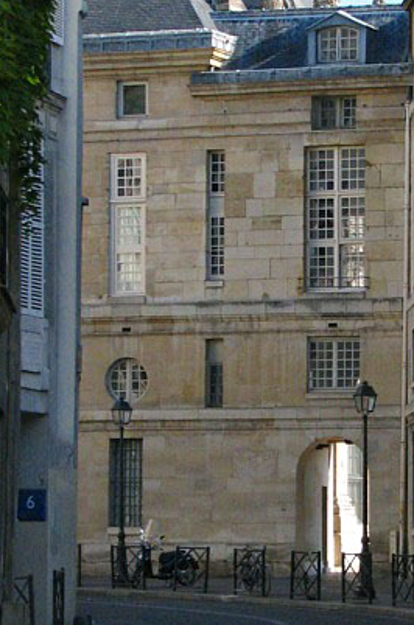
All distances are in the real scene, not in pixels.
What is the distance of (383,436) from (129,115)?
10.7 m

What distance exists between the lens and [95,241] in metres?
61.4

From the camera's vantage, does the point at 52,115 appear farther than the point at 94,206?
No

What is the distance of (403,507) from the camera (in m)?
56.5

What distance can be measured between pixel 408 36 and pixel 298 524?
12.9 metres

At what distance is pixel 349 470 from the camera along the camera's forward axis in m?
74.7

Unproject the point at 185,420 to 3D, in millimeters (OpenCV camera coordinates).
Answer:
(-523, 2701, 60086)

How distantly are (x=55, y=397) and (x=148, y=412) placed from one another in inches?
1192

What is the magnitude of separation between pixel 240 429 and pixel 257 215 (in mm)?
5495

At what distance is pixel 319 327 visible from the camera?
5975cm

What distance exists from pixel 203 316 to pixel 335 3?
1347 centimetres

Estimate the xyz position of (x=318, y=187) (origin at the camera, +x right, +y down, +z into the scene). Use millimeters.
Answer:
(2838, -3194, 60953)

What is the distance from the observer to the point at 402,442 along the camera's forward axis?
58.3 metres

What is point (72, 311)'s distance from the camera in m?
30.7

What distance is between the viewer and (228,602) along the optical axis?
44914 millimetres

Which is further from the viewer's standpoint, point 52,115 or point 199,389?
point 199,389

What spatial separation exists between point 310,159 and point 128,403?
29.5ft

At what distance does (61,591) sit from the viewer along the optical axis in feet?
95.0

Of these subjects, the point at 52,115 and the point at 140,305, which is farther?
the point at 140,305

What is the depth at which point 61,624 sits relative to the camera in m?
29.1

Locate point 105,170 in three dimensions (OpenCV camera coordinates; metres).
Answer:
(-2.63, -3.66, 61.60)
